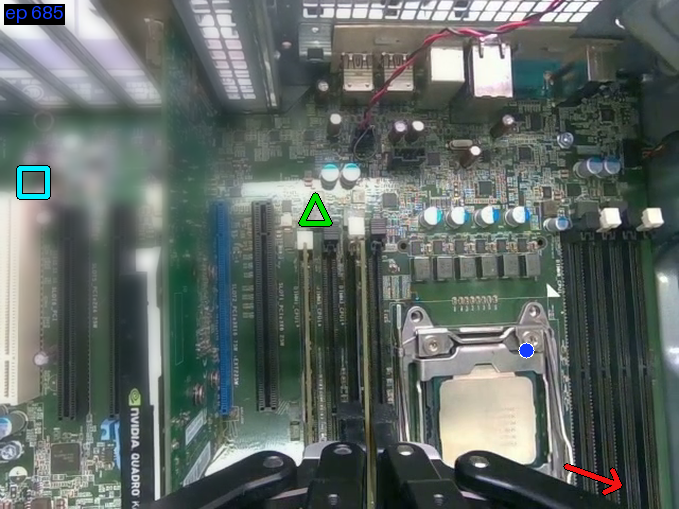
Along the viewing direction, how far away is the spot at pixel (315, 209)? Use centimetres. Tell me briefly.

Somewhere near 19.1 centimeters.

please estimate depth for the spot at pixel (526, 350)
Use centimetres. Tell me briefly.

Looks like 19.0 centimeters.

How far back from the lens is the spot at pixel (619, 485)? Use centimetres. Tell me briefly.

Estimated at 19.1 centimeters.

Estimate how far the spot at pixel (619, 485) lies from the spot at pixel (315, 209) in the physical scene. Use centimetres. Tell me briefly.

Somewhere around 18.8 centimeters.

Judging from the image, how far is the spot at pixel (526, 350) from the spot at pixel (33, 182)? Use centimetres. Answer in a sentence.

It comes to 23.1 centimeters.

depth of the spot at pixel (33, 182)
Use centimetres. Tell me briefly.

Somewhere near 18.1 centimeters.

